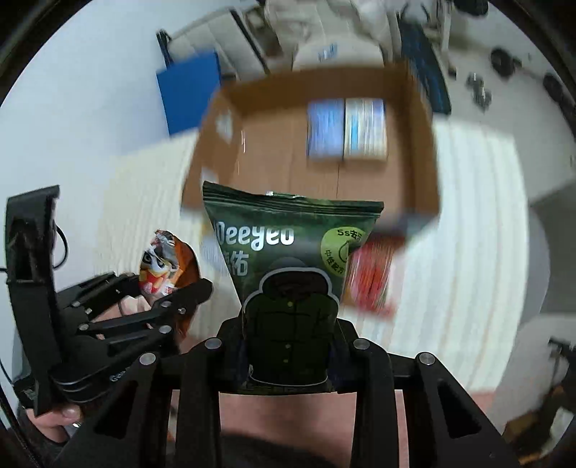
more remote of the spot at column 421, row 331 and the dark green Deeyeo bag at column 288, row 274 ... the spot at column 421, row 331
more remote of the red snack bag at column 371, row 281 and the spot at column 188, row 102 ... the spot at column 188, row 102
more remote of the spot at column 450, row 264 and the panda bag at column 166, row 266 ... the spot at column 450, row 264
